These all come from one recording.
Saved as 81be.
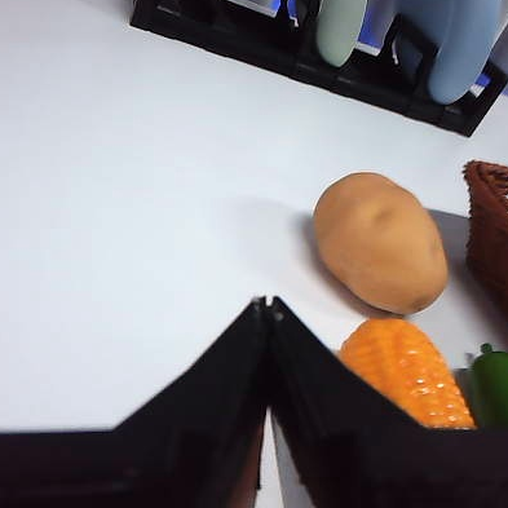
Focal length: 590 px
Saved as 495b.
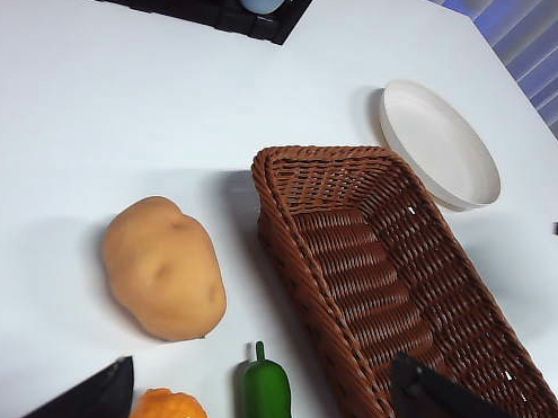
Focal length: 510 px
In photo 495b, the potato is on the left.
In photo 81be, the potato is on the right.
